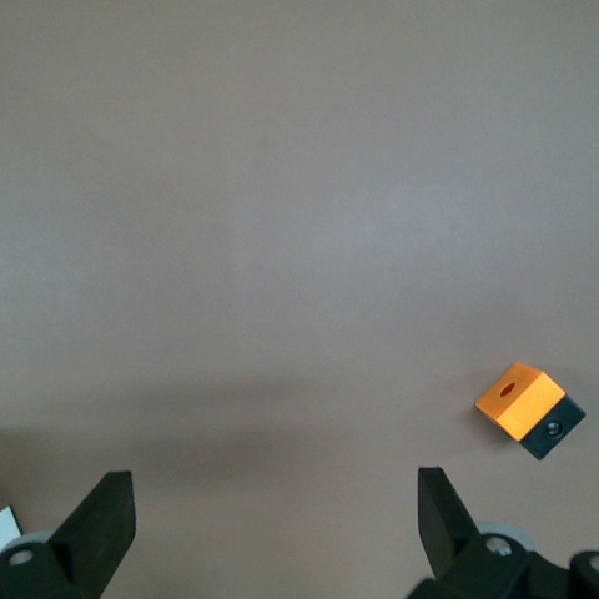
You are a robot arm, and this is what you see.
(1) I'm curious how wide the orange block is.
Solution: 7cm
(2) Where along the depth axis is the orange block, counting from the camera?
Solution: 50cm
